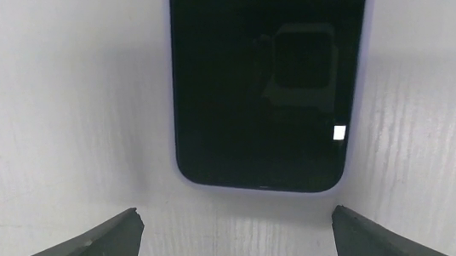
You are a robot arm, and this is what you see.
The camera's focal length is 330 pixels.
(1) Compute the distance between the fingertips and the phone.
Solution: about 0.074 m
